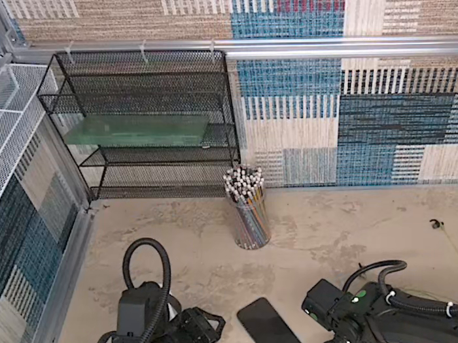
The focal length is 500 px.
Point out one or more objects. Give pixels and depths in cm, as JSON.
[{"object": "black wire shelf rack", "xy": [135, 123], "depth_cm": 107.5}, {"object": "green board on shelf", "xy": [103, 130], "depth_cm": 99.6}]
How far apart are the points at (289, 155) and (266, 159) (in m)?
0.056
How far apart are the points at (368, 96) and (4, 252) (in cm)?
79.6
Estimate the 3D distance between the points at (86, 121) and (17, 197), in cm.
20.8
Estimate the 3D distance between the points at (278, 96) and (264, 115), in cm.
5.8
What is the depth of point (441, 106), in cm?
110.2
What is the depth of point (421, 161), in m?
1.221
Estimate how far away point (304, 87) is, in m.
1.059
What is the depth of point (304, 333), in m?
0.973
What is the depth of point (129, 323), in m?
0.641
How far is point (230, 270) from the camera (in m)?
1.082
